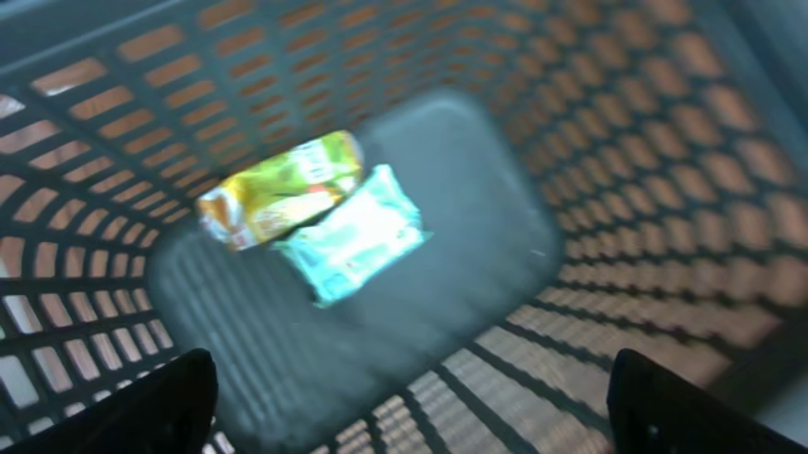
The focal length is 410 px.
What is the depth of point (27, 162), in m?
0.20
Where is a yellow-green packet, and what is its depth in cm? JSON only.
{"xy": [280, 188], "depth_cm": 34.1}
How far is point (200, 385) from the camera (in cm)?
8.8
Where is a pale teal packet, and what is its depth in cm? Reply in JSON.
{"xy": [355, 233], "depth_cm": 36.0}
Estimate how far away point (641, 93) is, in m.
0.27
